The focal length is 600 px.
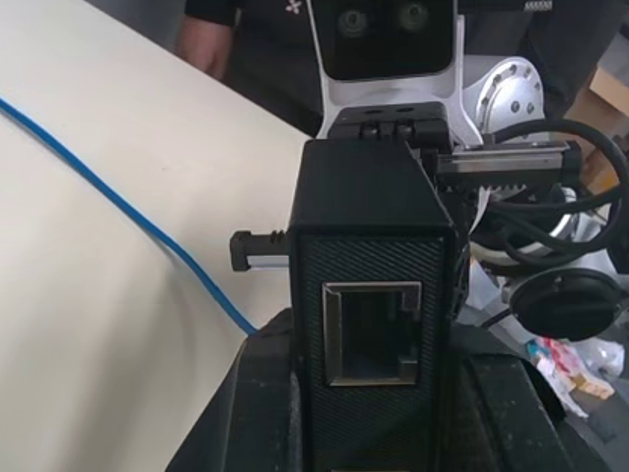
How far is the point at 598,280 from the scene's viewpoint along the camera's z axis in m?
0.321

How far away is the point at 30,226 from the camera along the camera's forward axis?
29.0cm

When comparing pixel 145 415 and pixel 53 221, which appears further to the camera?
pixel 53 221

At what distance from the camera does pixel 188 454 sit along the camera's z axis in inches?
2.60

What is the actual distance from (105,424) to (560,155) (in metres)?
0.187

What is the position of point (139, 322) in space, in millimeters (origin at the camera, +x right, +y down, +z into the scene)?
(-82, 41, 280)

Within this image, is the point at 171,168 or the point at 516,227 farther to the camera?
the point at 171,168

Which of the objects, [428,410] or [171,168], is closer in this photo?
[428,410]

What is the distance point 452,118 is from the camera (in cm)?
19.7

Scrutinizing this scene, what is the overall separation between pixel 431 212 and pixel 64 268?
24.2 centimetres

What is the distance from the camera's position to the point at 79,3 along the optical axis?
0.605 meters

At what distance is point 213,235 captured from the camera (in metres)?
0.374

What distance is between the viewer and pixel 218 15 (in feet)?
2.716

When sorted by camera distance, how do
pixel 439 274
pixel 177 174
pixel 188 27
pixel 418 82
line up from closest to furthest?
1. pixel 439 274
2. pixel 418 82
3. pixel 177 174
4. pixel 188 27

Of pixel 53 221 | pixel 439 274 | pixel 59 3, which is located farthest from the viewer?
pixel 59 3

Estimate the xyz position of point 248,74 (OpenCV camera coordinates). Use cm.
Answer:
(-9.2, -22.4, 85.4)

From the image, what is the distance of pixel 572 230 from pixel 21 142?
0.298m

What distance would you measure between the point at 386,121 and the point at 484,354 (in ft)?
0.402

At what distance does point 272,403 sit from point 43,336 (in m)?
0.204

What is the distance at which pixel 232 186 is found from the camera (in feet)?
1.455

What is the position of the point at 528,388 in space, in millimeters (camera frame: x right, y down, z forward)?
(26, 18, 71)

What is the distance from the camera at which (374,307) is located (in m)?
0.076

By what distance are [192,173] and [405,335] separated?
365mm
